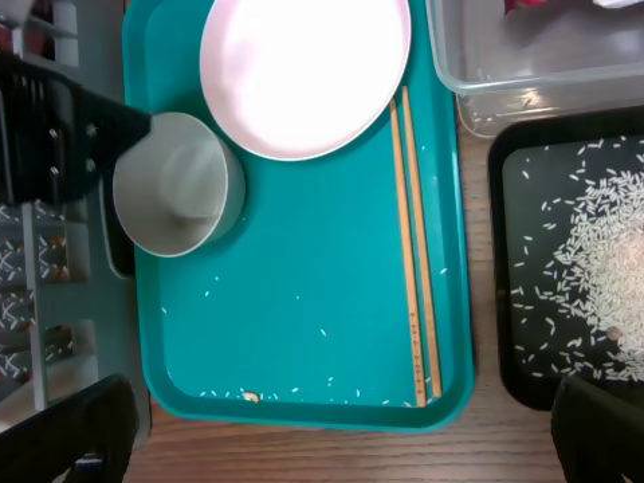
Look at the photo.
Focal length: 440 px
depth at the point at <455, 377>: 0.32 m.
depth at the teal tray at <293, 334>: 0.38 m.
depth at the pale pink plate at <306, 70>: 0.37 m.
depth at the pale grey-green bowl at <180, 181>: 0.42 m.
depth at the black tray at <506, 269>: 0.31 m.
